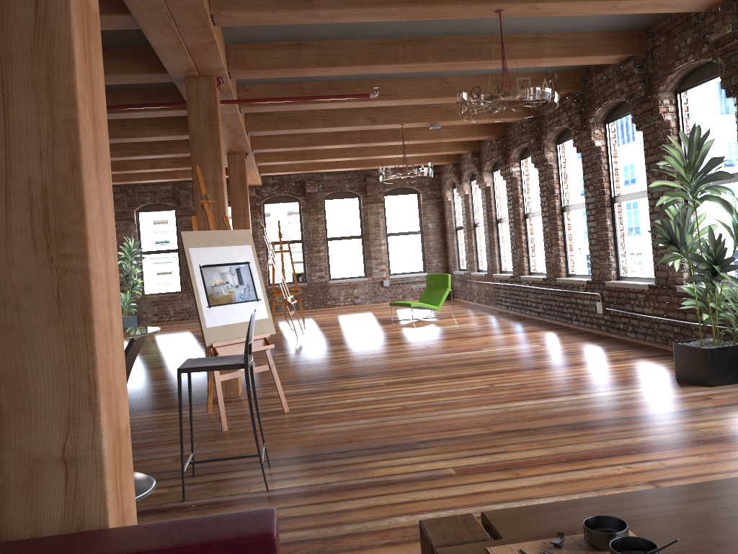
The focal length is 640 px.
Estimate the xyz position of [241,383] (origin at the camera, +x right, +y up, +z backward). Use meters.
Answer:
(-1.26, -1.34, -6.31)

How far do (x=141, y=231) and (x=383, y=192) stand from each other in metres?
5.85

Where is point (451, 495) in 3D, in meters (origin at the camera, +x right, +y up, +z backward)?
(0.42, -1.27, -3.27)

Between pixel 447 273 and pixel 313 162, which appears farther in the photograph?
pixel 447 273

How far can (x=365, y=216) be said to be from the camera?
15653 millimetres

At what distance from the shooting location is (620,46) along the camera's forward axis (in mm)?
6676

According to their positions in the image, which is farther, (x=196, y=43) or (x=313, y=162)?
(x=313, y=162)

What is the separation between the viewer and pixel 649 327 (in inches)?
281

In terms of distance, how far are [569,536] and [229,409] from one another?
14.7 ft

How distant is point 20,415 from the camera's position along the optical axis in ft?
5.63

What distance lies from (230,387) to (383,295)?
9.70 m

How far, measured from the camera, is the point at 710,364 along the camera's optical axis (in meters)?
5.05

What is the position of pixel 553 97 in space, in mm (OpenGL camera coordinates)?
(1406, 1137, -4854)

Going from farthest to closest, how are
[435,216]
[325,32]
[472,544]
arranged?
[435,216], [325,32], [472,544]

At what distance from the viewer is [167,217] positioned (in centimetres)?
1518

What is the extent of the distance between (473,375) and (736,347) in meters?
2.27

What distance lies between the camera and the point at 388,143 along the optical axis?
10.9 meters

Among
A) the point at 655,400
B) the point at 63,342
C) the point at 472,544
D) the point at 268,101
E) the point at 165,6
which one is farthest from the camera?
the point at 268,101

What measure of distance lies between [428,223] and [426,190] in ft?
2.69

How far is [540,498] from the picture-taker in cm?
314

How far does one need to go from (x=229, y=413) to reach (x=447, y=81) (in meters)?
4.80

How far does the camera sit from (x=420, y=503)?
126 inches

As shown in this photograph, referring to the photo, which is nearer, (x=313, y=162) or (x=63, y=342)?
(x=63, y=342)
